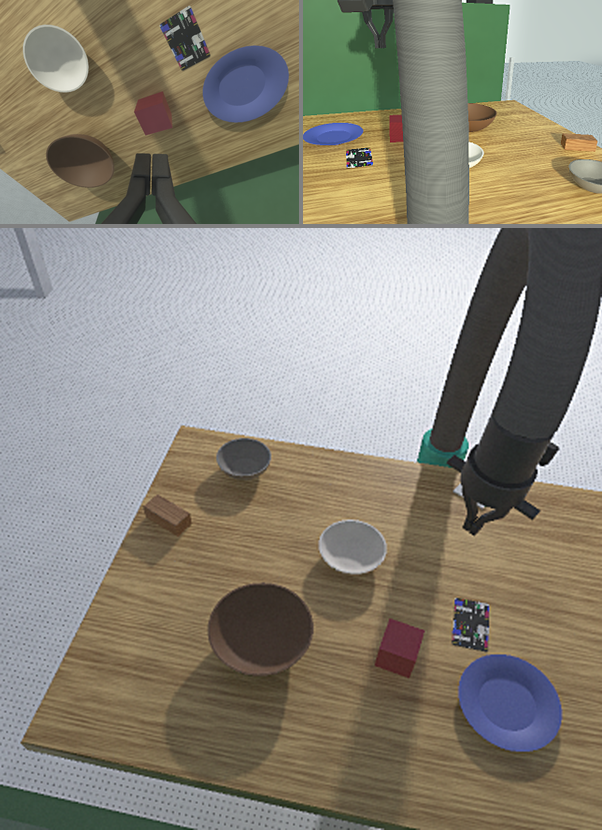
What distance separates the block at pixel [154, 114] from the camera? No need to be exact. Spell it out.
Twenty-nine centimetres.
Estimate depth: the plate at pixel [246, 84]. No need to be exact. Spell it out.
Thirty-one centimetres.
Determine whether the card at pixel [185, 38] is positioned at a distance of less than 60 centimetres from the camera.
Yes.
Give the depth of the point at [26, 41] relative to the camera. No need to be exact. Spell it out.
Twenty-eight centimetres.
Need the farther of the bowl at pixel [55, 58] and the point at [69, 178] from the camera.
The point at [69, 178].
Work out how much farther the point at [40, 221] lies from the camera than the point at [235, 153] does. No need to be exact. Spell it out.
One hundred forty-seven centimetres.
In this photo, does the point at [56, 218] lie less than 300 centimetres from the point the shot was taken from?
Yes.
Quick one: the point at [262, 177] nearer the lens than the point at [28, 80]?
No.
